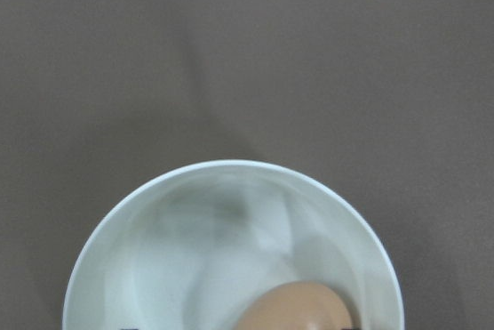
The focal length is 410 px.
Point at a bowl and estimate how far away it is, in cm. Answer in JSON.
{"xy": [148, 260], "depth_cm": 18.7}
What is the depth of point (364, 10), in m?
0.186
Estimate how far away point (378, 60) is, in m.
0.187
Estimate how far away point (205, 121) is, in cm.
18.9
